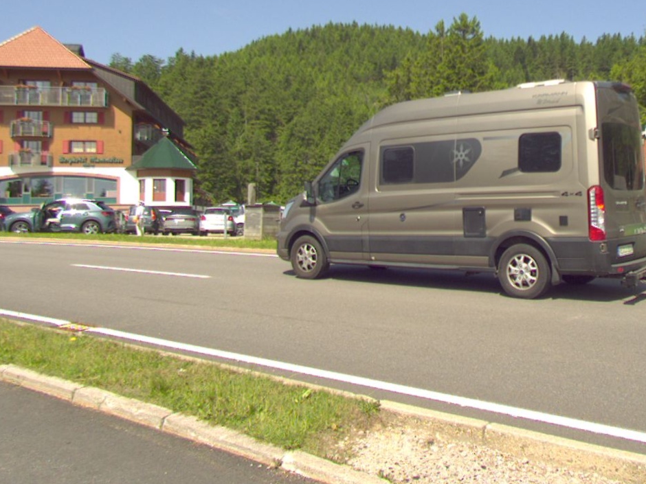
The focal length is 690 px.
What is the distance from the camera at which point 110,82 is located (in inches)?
2854

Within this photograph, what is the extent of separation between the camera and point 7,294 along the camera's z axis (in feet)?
34.2

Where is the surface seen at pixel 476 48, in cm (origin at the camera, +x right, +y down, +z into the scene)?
(1558, -1910, 6693)

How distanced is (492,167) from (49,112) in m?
70.0

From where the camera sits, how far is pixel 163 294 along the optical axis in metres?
9.95

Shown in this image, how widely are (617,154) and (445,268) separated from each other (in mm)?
2769

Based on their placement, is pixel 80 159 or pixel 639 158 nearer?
pixel 639 158

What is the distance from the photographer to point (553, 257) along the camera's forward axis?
321 inches

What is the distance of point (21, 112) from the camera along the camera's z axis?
7123 cm

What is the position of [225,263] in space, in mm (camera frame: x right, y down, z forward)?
(-1917, 396, 14374)

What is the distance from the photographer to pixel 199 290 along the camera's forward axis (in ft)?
33.4

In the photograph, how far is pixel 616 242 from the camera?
7487 mm

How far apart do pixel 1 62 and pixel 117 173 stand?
47.9 ft

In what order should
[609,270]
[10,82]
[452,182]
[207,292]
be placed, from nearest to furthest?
[609,270] → [452,182] → [207,292] → [10,82]

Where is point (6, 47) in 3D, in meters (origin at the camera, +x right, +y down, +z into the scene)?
(-30.47, -18.58, 70.42)

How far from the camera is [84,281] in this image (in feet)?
38.2

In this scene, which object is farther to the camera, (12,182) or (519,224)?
(12,182)

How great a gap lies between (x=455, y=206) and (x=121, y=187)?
66.6 m

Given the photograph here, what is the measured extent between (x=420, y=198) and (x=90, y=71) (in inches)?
2620

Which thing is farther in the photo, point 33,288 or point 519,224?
point 33,288

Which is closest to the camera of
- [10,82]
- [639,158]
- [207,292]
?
[639,158]

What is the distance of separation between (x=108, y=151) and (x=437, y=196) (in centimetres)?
6696

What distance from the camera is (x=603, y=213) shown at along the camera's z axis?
7.60 meters
